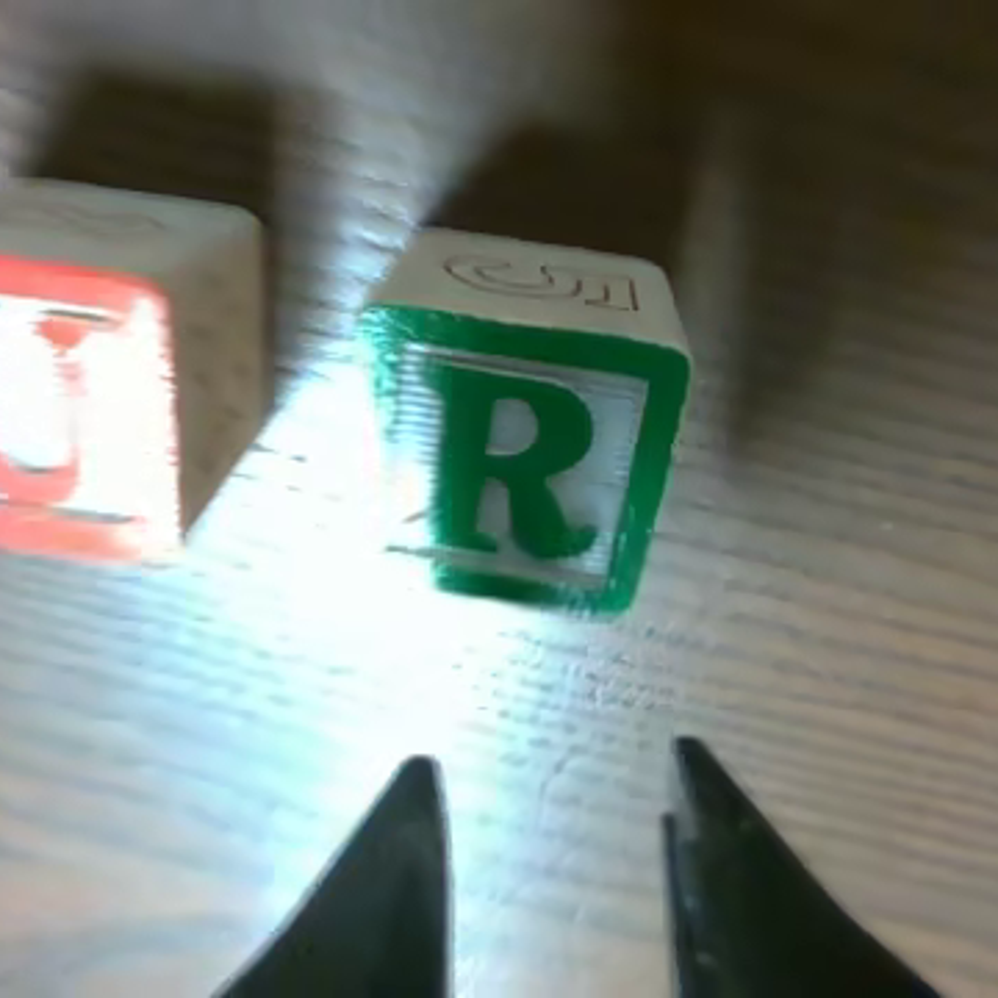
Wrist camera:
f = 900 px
To increase the gap between the green-faced cube at (x=525, y=334) and the red-faced cube at (x=45, y=303) by moving only the green-faced cube at (x=525, y=334), do I sweep it right or left in the image? right
If the green-faced cube at (x=525, y=334) and the red-faced cube at (x=45, y=303) traded places, would the red-faced cube at (x=45, y=303) end up to the right or left of the green-faced cube at (x=525, y=334)? right
